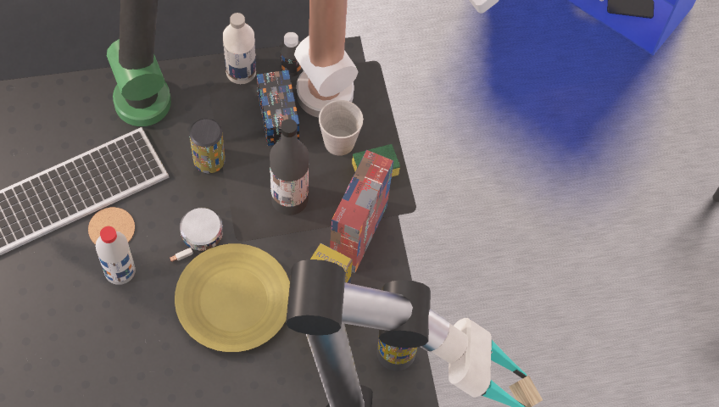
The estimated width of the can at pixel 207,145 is 0.06 m.
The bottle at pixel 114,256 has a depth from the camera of 2.36 m.
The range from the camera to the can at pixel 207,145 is 2.48 m.
